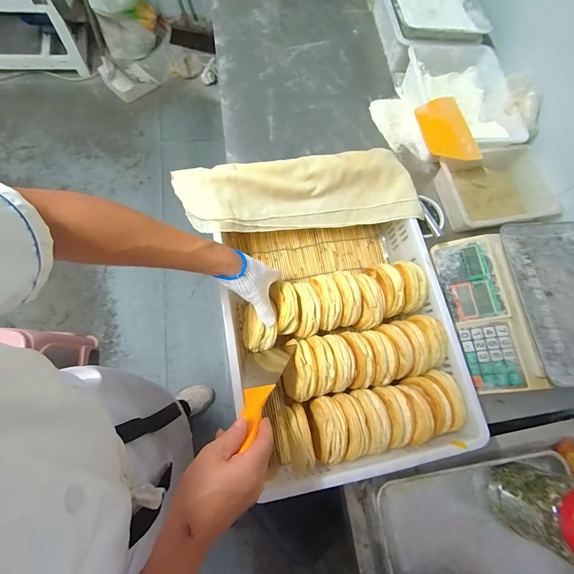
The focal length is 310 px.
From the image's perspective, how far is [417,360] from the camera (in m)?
0.57

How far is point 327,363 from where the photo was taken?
533 millimetres

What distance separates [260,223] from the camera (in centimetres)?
64.5

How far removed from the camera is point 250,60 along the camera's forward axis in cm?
91.9

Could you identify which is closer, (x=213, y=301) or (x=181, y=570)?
(x=181, y=570)

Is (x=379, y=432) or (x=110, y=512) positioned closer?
(x=110, y=512)

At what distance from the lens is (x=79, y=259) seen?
1.220ft

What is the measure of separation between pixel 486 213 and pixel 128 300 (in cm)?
146.0

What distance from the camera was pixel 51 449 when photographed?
262 mm

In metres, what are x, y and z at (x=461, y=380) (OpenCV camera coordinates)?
(0.319, 0.172, 0.560)

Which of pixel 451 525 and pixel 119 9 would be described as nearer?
pixel 451 525

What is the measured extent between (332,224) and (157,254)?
0.40 metres

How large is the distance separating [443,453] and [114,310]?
143.0 cm

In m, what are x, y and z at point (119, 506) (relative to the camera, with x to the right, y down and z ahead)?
(-0.177, 0.232, 0.324)

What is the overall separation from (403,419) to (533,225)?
1.748 ft

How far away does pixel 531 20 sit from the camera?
129.6 cm

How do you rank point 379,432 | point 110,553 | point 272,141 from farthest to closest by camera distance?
point 272,141 > point 379,432 > point 110,553

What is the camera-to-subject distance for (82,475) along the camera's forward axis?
0.29 metres

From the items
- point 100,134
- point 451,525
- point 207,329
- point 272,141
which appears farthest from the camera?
point 100,134

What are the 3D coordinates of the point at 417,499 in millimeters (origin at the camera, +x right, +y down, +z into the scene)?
(264, 430, 619)

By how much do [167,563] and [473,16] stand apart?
1.46 m

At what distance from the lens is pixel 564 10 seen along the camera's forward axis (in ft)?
4.20

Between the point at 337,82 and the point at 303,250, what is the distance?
600 mm
